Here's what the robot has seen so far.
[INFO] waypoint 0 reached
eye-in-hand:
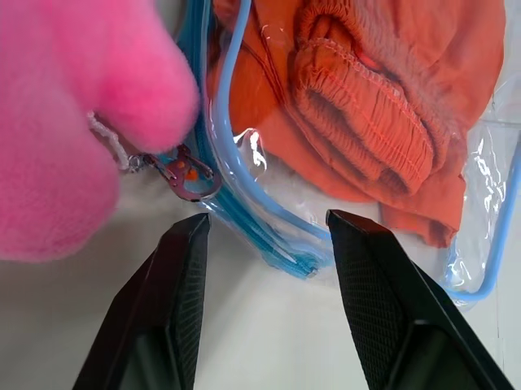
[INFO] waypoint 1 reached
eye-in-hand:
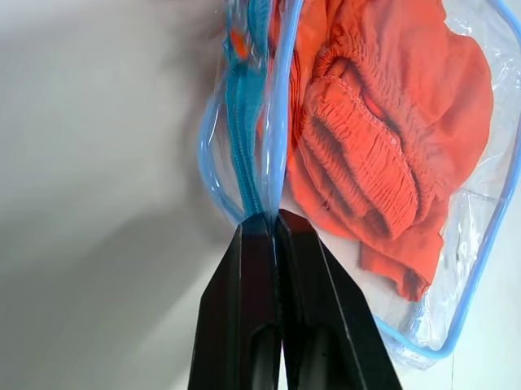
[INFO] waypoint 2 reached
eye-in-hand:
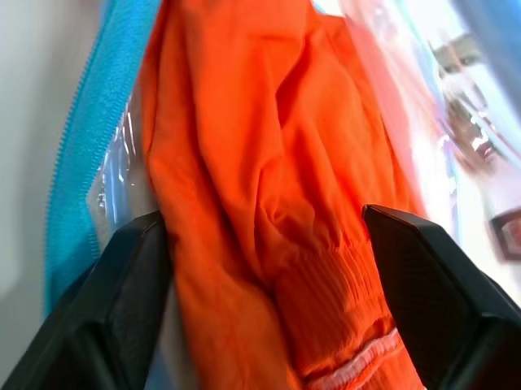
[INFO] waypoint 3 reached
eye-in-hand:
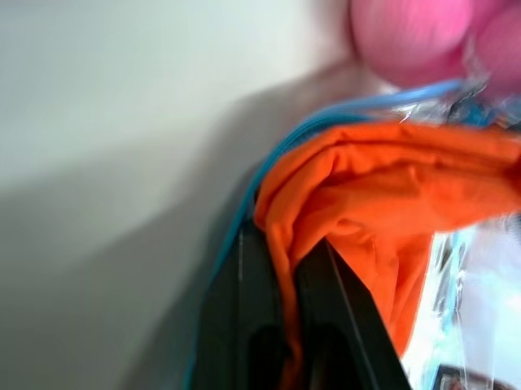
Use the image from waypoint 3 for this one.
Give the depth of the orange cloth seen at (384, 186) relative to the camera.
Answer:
approximately 8.5 centimeters
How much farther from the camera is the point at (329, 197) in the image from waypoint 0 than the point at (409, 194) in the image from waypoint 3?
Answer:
7.1 centimeters
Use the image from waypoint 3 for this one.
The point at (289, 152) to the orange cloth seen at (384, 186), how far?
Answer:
approximately 2.7 centimeters
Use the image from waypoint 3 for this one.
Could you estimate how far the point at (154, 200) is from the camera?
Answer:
approximately 7.9 centimeters
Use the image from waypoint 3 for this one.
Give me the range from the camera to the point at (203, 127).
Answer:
approximately 8.8 centimeters
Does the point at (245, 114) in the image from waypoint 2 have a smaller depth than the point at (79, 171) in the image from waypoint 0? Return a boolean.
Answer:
false
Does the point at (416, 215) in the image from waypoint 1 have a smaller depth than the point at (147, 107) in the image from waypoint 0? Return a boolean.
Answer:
false
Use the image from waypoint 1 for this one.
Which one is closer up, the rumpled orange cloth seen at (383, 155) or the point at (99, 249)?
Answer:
the point at (99, 249)
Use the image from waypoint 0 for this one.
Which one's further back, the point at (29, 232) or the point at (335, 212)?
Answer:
the point at (335, 212)
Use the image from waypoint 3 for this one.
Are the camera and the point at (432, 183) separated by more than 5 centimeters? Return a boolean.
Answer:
true
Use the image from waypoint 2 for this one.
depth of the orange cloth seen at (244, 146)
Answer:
approximately 9.7 centimeters
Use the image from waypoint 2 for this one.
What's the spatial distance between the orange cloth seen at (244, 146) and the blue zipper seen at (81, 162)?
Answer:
approximately 4.4 centimeters
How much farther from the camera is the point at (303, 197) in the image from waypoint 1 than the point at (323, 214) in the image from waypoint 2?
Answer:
3.4 centimeters
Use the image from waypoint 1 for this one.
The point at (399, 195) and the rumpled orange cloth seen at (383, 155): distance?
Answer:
approximately 2.5 centimeters
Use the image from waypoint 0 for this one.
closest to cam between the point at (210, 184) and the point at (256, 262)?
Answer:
the point at (210, 184)
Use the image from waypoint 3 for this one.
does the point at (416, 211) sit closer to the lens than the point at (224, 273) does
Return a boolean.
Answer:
false
